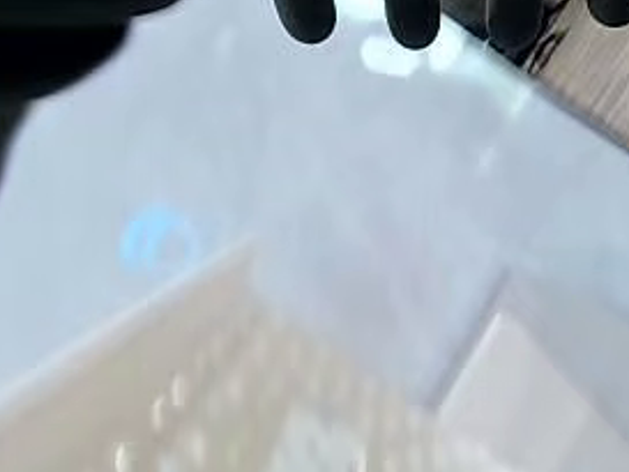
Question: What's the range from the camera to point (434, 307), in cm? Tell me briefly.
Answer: Roughly 56.4 cm.

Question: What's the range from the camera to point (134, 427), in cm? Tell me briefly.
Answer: Roughly 20.2 cm.

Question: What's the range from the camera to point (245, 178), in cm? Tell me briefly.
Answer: Roughly 57.3 cm.

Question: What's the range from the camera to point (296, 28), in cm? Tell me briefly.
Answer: Roughly 19.5 cm.

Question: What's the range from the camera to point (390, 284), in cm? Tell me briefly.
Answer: Roughly 56.7 cm.

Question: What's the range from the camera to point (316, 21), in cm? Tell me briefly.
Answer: Roughly 19.2 cm.

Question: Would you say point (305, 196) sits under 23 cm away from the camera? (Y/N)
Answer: N.

